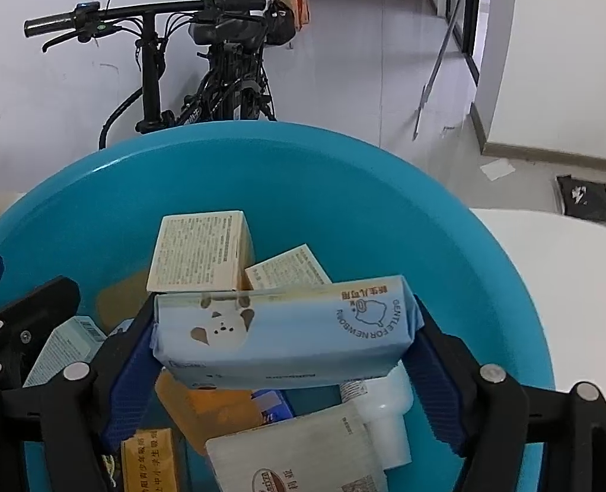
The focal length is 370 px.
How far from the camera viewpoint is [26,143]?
0.676 meters

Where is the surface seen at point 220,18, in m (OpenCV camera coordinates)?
(-0.153, -0.430, 0.582)

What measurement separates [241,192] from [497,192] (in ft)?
4.250

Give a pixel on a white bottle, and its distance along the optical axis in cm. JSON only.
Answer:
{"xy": [383, 412], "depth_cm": 17.5}

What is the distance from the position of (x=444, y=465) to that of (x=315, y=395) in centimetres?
9.2

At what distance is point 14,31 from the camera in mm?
536

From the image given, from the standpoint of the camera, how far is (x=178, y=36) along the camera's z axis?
123.7cm

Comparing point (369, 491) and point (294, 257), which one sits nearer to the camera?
point (369, 491)

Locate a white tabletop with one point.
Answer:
[596,281]

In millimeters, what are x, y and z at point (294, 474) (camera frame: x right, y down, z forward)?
(-2, 109, 149)

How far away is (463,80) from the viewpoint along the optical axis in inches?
68.85

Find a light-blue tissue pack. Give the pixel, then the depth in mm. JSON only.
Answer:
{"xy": [288, 332], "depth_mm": 97}

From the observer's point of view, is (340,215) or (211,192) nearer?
(340,215)

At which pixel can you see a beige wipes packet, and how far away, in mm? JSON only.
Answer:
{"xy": [300, 471], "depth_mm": 150}

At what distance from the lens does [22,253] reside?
20.6 centimetres

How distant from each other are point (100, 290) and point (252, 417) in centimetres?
15.8

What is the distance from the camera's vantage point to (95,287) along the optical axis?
24.9 cm

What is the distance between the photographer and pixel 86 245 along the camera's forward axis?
0.787 ft

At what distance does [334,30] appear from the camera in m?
2.281

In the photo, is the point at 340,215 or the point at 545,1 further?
the point at 545,1

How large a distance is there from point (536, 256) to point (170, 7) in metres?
0.702
